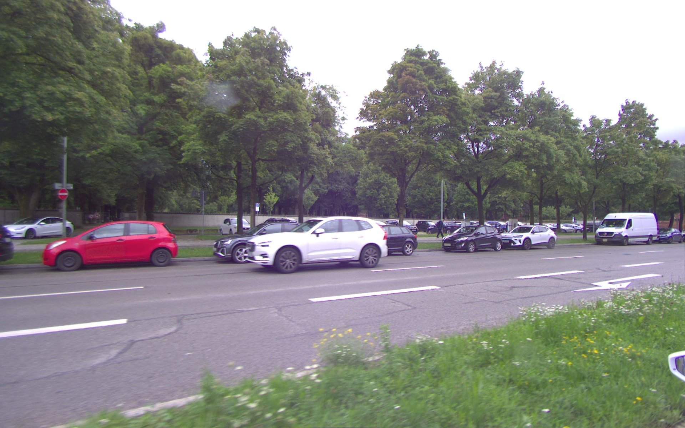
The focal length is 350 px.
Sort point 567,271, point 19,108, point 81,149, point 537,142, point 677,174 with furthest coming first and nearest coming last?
point 677,174 > point 81,149 > point 537,142 > point 19,108 > point 567,271

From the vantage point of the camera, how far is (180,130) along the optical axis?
22.7 m

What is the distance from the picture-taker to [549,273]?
967 cm

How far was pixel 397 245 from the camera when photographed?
12.1 metres

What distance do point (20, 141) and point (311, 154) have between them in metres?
10.8

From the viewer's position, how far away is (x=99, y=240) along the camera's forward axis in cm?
1093

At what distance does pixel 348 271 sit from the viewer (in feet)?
32.9

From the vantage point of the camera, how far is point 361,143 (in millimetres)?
20163

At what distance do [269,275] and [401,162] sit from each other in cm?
1203

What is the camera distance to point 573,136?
2664cm

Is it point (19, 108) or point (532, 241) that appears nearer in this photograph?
point (19, 108)

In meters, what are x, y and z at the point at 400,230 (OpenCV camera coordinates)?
(1.92, 0.47, 12.31)

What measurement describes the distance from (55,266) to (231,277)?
22.2 ft

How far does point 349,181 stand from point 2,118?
58.9m

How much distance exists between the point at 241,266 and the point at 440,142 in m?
14.1

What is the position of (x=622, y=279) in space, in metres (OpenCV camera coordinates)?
(6.86, 1.50, 8.71)

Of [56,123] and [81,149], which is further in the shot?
[81,149]

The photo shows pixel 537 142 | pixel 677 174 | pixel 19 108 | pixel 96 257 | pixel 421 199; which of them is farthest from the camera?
pixel 421 199

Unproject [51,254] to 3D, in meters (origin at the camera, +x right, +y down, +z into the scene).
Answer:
(-8.66, 1.07, 10.34)

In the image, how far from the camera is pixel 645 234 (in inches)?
1181

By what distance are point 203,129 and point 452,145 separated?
12.8 meters

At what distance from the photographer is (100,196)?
64304 mm

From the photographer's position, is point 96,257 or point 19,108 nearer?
point 96,257
